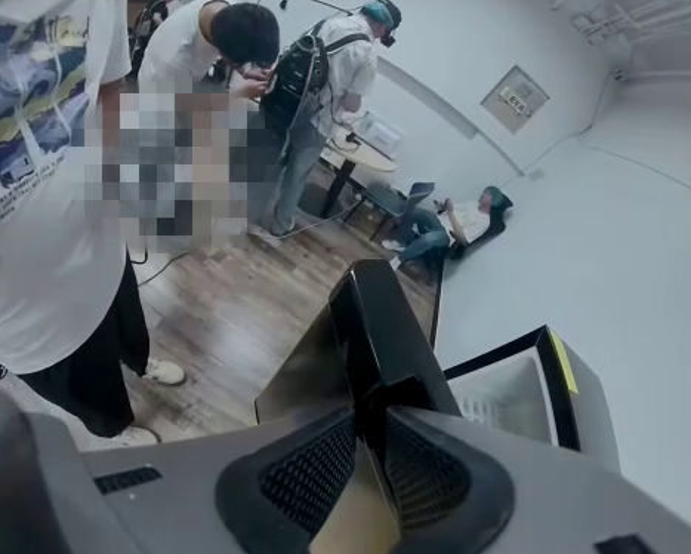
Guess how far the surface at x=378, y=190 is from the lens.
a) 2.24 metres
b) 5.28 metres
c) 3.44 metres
a)
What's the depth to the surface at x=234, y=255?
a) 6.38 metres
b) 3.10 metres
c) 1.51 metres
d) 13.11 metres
c)
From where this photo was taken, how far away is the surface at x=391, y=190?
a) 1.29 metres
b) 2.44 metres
b)
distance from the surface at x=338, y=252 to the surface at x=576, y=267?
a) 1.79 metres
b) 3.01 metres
a)
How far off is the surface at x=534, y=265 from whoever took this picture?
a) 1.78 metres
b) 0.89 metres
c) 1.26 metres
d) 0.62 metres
c)
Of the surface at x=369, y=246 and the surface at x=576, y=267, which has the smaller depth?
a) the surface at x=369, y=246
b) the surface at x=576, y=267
b)
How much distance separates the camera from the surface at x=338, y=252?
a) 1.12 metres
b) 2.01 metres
b)
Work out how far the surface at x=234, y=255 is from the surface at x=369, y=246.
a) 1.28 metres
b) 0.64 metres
a)
